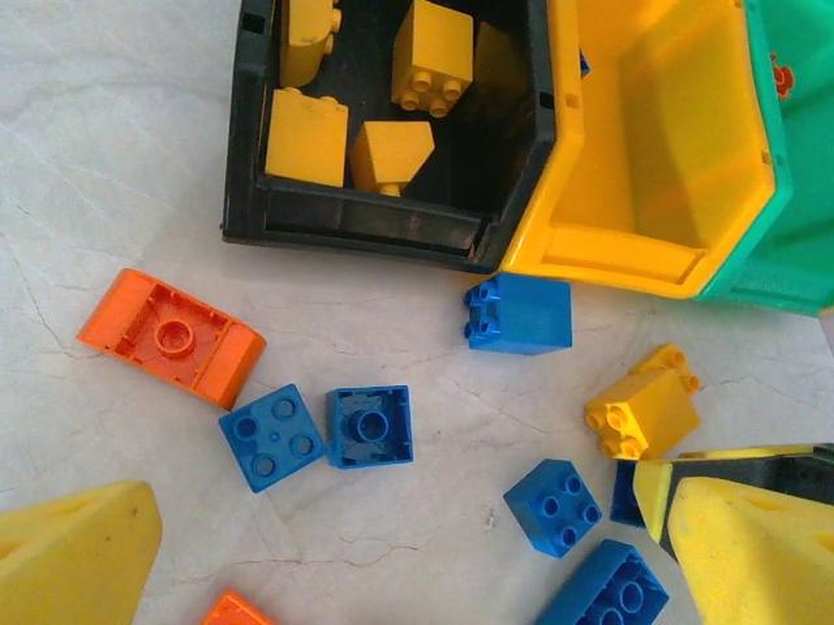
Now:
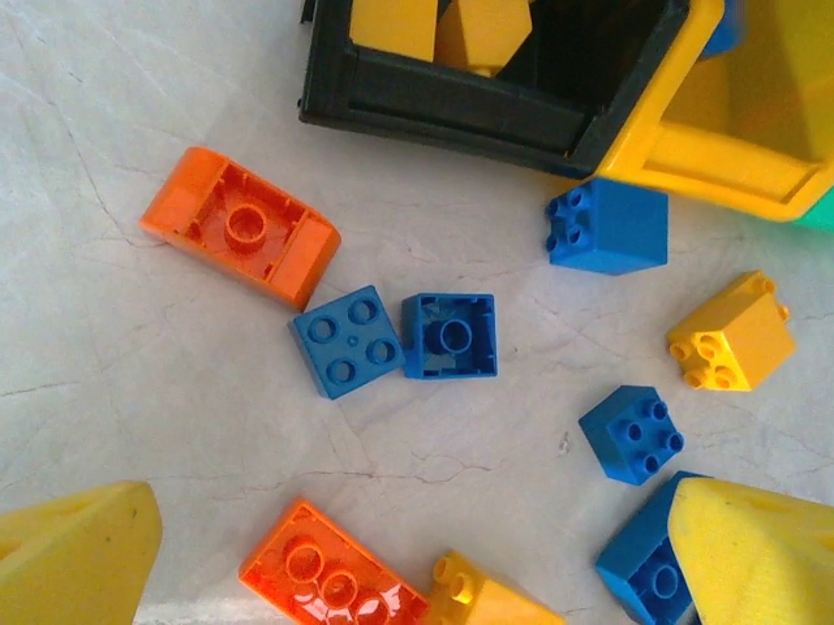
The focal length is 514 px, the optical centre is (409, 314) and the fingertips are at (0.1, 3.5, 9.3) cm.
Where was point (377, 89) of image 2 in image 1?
[290, 211]
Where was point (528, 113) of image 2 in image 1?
[430, 223]
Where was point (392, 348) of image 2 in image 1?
[311, 441]
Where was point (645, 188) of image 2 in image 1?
[548, 278]
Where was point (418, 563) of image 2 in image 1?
out of view
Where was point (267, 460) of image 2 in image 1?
[197, 553]
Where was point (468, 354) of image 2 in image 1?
[385, 442]
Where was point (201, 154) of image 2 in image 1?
[132, 275]
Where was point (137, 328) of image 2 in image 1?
[72, 434]
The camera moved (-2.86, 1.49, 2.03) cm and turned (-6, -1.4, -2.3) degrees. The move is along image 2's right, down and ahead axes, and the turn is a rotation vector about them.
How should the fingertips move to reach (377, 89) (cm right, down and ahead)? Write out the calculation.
In image 1: (290, 211)
Lens distortion: small
Corrected for the turn = (290, 211) rotated by (6, 1.4, 2.3) degrees = (305, 150)
Shift in x = 305 - 377 = -72 px
Pixels from centre = 305 - 409 = -104 px
Depth = (focal length * move right - pixels from centre * move ahead) / shift = (514 * (-2.86) - (-104) * 2.03) / (-72) = (-1470.04 - (-211.12)) / (-72) = -1258.92 / (-72) = 17.5 cm
Right of the camera = (x - centre x) * depth / focal length = (377 - 409) * 17.5 / 514 = -1.1 cm
Down from the camera = (y - centre y) * depth / focal length = (89 - 314) * 17.5 / 514 = -7.7 cm
Offset = (right, down, depth) - fingertips = (-1.1, -7.7, 17.5) - (0.1, 3.5, 9.3) = (-1.2, -11.2, 8.2) cm
Between the fingers? no
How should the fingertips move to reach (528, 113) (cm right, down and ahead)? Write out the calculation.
In image 1: (430, 223)
Lens distortion: small
Corrected for the turn = (430, 223) rotated by (6, 1.4, 2.3) degrees = (448, 167)
Shift in x = 448 - 528 = -80 px
Pixels from centre = 448 - 409 = 39 px
Depth = (focal length * move right - pixels from centre * move ahead) / shift = (514 * (-2.86) - 39 * 2.03) / (-80) = (-1470.04 - 79.17) / (-80) = -1549.21 / (-80) = 19.4 cm
Right of the camera = (x - centre x) * depth / focal length = (528 - 409) * 19.4 / 514 = 4.5 cm
Down from the camera = (y - centre y) * depth / focal length = (113 - 314) * 19.4 / 514 = -7.6 cm
Offset = (right, down, depth) - fingertips = (4.5, -7.6, 19.4) - (0.1, 3.5, 9.3) = (4.4, -11.1, 10.1) cm
Between the fingers? no
